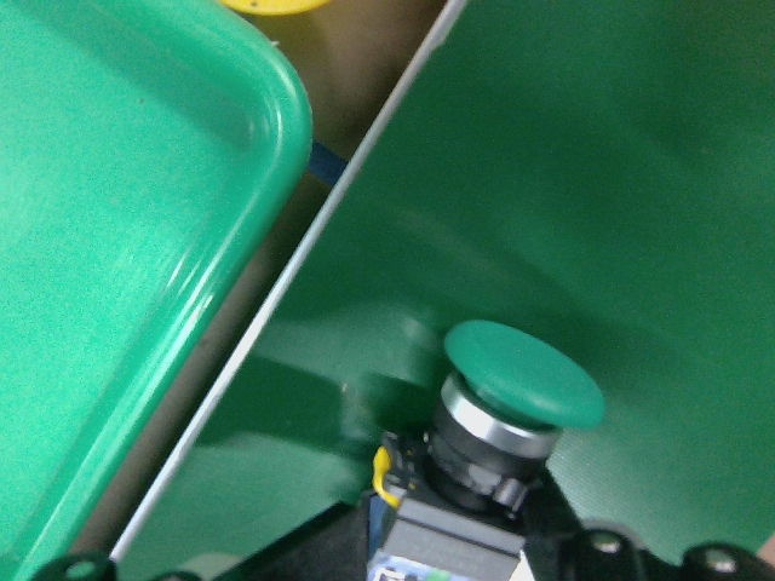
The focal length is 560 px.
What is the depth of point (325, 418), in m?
0.14
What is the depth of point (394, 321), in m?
0.14
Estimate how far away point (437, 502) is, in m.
0.12
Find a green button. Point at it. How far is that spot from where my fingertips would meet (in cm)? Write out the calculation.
Where the fingertips would meet: pixel (431, 493), depth ≈ 16.0 cm
Green button: pixel (521, 375), depth ≈ 12.5 cm
Forward = object depth − fingertip depth = 12.5 − 16.0 = -3.5 cm
Right of the fingertips ≈ 1.7 cm
Down from the fingertips ≈ -3.9 cm
Distance = √(forward² + right² + down²) = √((-3.5)² + 1.7² + (-3.9)²) = 5.5 cm
